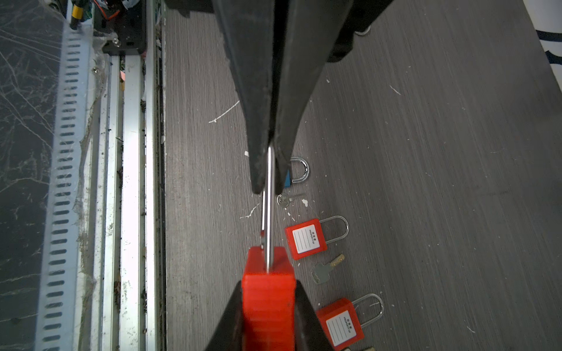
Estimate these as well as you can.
Operator: Would a small move of the gripper to the camera's left take it farther from the small silver key @ (320, 272)?
Robot: yes
Operator: Of the gripper's left or right sides in the wrist camera view, which one has the blue padlock?
Robot: right
Operator: Ranked by vertical place in the image, with rank 1 nearest the top edge, which of the small silver key @ (320, 272) or the blue padlock has the lower-numbered rank?
Robot: the blue padlock
